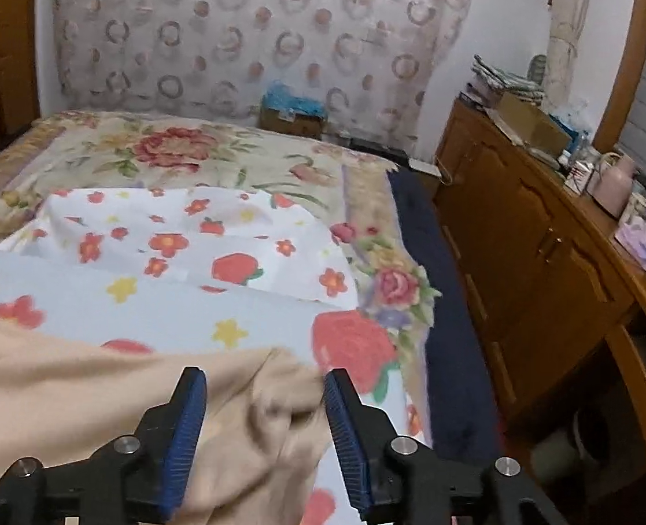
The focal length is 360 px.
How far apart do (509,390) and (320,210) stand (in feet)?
3.073

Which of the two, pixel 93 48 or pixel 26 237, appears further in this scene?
pixel 93 48

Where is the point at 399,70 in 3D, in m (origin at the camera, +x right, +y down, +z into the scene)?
(0.426, -0.993, 1.654)

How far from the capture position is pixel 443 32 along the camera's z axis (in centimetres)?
152.0

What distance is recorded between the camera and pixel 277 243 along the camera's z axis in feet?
2.034

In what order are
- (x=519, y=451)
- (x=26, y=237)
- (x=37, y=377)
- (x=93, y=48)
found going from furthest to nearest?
1. (x=93, y=48)
2. (x=519, y=451)
3. (x=26, y=237)
4. (x=37, y=377)

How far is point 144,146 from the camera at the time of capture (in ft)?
3.246

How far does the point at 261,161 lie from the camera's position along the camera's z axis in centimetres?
106.2

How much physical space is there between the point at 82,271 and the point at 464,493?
0.990 feet

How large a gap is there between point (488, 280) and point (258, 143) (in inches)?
41.65

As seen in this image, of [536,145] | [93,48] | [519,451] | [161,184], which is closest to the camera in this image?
[161,184]

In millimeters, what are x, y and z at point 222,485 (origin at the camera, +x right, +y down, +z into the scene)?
(-39, 93, 125)

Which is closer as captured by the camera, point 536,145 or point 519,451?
point 519,451

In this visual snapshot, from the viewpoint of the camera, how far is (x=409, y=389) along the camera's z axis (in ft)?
1.859

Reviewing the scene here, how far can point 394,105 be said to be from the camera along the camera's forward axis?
177.8 centimetres

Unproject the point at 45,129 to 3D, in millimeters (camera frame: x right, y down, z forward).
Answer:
(-941, -496, 920)

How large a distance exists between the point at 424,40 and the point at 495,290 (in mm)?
1256

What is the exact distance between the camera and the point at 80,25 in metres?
1.314

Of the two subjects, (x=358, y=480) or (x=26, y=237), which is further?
(x=26, y=237)

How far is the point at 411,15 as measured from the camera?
57.60 inches

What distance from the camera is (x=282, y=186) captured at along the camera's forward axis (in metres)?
0.963

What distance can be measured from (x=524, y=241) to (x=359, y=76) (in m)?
1.136

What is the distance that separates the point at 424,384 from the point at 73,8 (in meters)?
2.300
